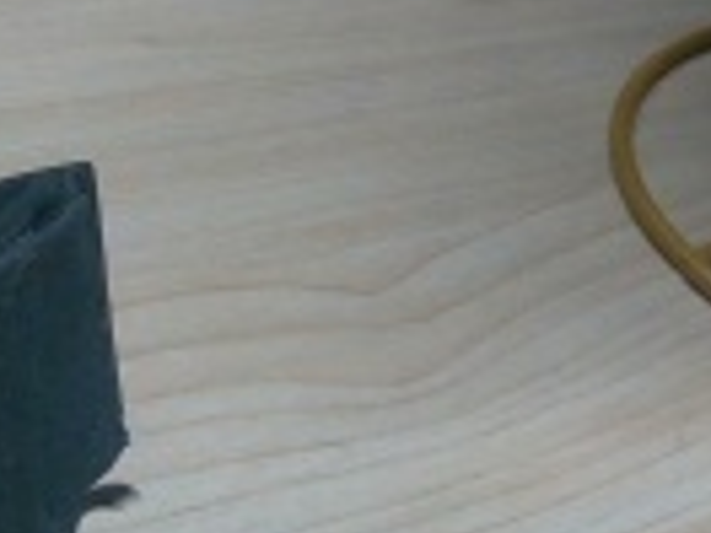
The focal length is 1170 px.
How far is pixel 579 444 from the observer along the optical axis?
0.207m

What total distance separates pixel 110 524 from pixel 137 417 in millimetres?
23

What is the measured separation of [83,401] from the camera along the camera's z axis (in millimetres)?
90

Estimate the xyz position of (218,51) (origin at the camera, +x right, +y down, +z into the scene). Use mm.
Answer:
(-34, -56, 309)

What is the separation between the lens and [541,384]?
0.717 feet

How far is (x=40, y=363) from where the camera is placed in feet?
0.277

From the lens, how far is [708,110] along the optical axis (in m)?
0.292

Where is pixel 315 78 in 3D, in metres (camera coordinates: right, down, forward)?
(-0.009, -0.048, 0.299)

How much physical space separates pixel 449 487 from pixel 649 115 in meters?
0.129

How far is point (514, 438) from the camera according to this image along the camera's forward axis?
0.208 meters

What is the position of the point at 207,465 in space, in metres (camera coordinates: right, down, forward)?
(-0.024, 0.033, 0.205)

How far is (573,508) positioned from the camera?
0.644 feet

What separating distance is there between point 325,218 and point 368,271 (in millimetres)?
20

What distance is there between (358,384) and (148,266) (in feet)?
0.174

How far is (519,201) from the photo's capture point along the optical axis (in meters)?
0.261

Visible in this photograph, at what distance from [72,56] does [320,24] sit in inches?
2.54

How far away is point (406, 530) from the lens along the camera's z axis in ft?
0.637

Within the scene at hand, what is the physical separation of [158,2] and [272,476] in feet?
0.559
